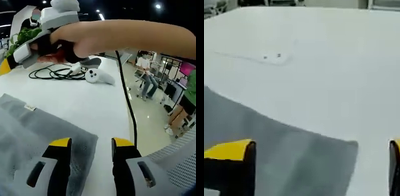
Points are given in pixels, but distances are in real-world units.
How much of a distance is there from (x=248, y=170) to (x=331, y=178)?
157mm

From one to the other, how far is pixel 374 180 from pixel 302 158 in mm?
89

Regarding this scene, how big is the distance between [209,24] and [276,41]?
1.647ft

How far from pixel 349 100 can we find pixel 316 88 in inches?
2.70

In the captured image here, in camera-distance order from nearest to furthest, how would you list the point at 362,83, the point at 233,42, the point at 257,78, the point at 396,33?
1. the point at 362,83
2. the point at 257,78
3. the point at 396,33
4. the point at 233,42

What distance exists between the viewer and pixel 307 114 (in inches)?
12.68

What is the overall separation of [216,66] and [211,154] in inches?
17.66

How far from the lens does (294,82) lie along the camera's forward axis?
1.328 feet

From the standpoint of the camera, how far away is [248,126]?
307 mm

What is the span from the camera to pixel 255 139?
0.934ft

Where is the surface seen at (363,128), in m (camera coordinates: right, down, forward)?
(0.083, 0.044, 0.283)

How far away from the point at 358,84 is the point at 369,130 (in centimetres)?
12.1

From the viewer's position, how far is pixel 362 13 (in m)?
0.804

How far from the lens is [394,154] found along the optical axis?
93mm

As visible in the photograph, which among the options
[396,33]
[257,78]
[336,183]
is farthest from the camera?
[396,33]

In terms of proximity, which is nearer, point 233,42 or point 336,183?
point 336,183

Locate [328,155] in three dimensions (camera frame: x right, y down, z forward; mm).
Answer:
(31, 71, 252)

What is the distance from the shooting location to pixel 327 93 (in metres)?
0.362

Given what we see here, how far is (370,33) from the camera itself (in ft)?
1.957

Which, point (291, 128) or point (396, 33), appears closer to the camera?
point (291, 128)

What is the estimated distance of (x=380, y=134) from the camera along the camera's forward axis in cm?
26.8

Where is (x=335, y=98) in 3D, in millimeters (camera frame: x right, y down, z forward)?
(55, 1, 348)

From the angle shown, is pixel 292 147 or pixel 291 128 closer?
pixel 292 147
